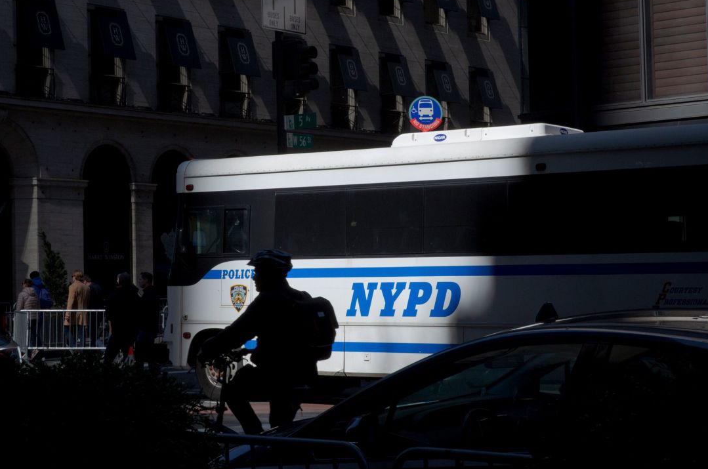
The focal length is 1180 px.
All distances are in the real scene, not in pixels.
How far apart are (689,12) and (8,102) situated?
61.3 feet

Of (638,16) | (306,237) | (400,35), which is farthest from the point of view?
(400,35)

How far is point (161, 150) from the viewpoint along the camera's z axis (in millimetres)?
35170

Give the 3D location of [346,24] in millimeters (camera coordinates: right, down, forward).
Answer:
(-248, -7213, 40550)

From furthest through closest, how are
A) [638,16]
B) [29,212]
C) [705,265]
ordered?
[29,212], [638,16], [705,265]

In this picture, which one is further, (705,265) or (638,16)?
(638,16)

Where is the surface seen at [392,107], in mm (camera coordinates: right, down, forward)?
(1379, -4534, 42076)

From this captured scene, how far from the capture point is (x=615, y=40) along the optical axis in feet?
65.7

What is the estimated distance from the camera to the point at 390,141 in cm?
4097

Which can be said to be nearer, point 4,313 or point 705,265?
point 705,265

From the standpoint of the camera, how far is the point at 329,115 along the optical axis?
39835 mm

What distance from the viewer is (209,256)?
17.2 meters

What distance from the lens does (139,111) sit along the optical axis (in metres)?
34.2

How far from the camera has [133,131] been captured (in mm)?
34478

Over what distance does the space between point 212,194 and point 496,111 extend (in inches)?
1248

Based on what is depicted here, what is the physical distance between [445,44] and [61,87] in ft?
56.1

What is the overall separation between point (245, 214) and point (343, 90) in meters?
23.9

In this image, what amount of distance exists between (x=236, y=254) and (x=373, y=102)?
25139mm

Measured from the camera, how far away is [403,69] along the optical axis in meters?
42.2

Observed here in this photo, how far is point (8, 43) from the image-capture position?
1221 inches

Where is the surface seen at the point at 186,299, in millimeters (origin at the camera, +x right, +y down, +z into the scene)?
(-2447, 950, 17312)

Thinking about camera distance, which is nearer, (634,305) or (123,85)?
(634,305)

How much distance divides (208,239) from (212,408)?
40.9ft
